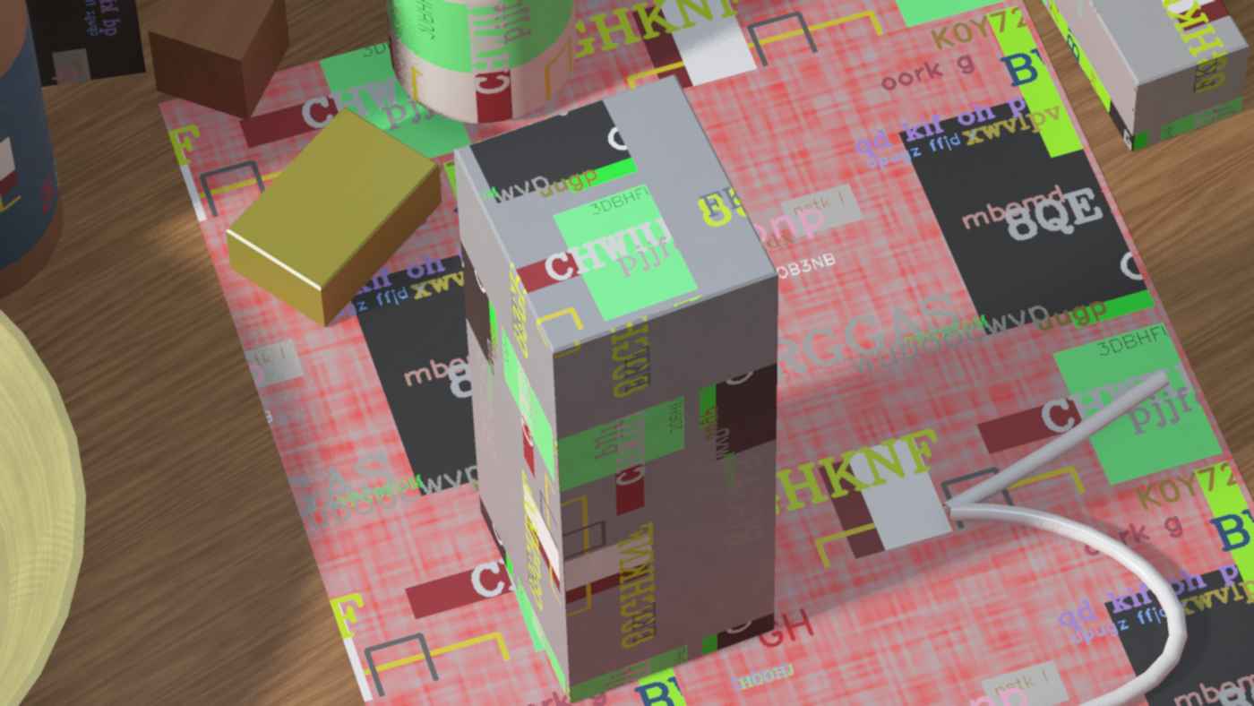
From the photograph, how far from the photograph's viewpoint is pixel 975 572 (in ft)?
5.402

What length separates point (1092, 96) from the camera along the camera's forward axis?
68.68 inches

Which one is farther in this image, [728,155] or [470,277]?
[728,155]

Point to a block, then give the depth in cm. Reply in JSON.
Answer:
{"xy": [334, 217], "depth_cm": 169.6}

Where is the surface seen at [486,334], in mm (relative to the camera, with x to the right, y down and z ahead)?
(-40, -5, 1548)

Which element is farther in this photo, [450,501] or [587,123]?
[450,501]

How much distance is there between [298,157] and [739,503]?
8.78 inches

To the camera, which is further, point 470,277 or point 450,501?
point 450,501

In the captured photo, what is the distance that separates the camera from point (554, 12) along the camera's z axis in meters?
1.706

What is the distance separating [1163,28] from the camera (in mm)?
1712

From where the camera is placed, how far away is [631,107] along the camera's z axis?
4.943ft

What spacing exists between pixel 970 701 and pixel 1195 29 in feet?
0.783

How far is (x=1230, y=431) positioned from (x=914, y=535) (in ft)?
0.345

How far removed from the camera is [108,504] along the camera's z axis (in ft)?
5.464

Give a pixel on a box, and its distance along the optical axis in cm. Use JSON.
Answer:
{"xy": [622, 384], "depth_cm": 149.0}

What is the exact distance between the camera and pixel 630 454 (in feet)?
4.990

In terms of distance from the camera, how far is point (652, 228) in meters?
1.484

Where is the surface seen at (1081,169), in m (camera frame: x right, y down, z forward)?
(0.145, -0.059, 1.728)

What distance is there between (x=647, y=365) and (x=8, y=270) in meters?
0.293
